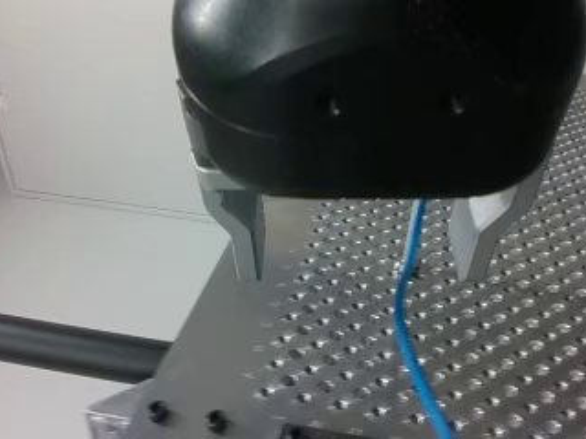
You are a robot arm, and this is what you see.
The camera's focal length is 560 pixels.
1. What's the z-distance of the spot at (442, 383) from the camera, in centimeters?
~30.7 cm
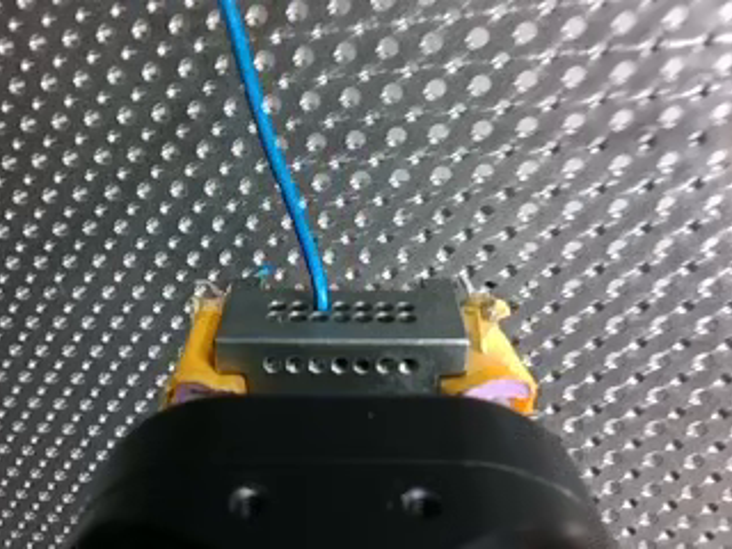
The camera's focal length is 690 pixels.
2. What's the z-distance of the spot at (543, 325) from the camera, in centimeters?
~35.0 cm
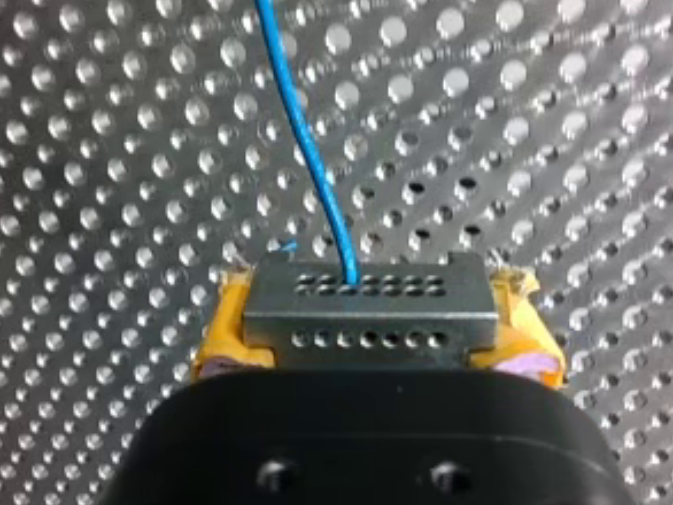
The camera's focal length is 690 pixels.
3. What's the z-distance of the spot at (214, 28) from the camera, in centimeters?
~25.7 cm
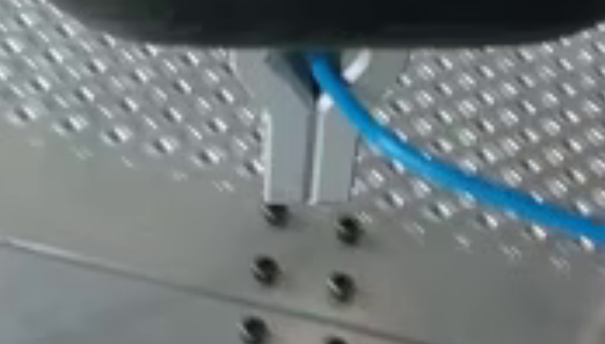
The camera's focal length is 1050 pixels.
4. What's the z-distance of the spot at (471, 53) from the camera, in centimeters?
~53.4 cm
